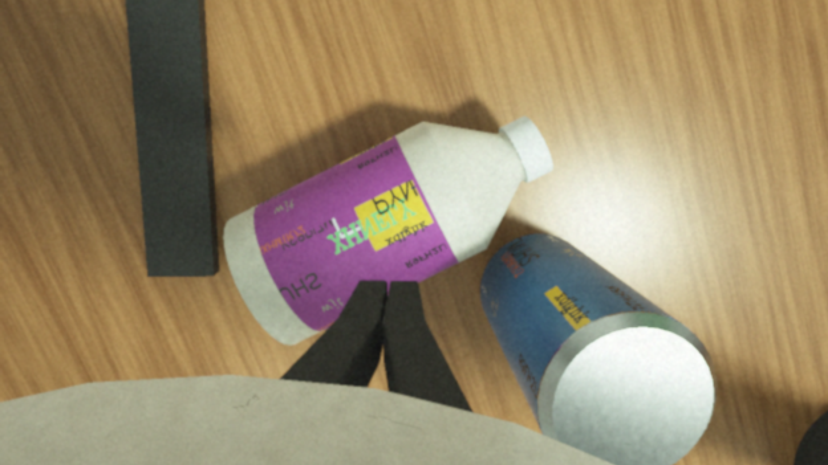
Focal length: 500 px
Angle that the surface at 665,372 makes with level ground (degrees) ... 0 deg
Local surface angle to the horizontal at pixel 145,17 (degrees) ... 0 deg
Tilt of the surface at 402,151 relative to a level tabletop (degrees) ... 55 deg
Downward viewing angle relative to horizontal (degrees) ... 76 deg
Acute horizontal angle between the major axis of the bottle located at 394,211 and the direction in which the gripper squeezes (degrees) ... 27 deg
